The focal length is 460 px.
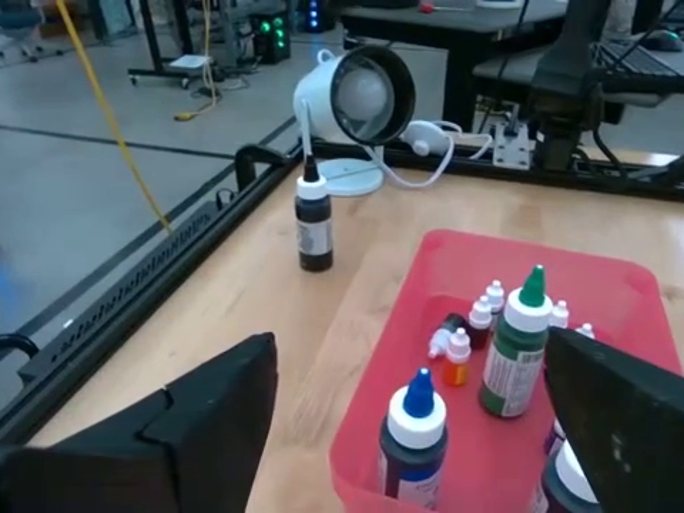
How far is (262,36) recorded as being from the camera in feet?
14.241

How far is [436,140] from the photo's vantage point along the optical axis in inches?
25.22

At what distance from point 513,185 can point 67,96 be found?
4.226 metres

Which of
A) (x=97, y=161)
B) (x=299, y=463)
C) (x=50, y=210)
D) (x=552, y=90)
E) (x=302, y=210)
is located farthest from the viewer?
(x=97, y=161)

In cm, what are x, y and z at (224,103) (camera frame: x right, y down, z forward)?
(-90.6, -118.8, 363.2)

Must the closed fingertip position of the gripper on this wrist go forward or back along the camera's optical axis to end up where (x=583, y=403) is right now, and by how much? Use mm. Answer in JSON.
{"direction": "back", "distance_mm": 23}

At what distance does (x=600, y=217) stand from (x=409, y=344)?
33.9 centimetres

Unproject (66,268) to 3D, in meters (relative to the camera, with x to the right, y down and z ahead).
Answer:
(-1.087, 0.048, 1.867)

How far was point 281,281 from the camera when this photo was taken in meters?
0.457

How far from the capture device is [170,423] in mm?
64

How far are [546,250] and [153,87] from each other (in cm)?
429.9

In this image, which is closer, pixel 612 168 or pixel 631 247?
pixel 631 247

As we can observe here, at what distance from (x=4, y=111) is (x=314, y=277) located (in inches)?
159.42

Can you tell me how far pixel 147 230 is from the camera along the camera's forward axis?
209.5cm

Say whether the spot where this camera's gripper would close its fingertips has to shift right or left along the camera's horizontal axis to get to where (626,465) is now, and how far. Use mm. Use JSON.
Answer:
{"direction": "right", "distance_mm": 32}

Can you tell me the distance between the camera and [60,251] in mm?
1966

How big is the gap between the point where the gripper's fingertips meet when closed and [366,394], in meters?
0.183

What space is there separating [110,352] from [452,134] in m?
0.578

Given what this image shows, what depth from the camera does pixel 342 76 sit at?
0.515 metres

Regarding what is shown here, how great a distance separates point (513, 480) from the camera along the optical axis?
0.281 meters

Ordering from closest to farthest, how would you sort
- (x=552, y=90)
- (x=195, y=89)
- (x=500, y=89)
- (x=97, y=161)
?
(x=552, y=90) → (x=500, y=89) → (x=97, y=161) → (x=195, y=89)

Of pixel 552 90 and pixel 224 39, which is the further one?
pixel 224 39

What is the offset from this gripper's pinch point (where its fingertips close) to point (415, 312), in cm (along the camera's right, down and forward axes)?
(4.6, 2.7, 27.6)

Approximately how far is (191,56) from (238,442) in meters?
4.466

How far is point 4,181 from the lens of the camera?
100.10 inches

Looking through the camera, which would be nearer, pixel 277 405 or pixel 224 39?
pixel 277 405

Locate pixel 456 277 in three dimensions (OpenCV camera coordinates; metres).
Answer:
(0.105, 0.019, 0.418)
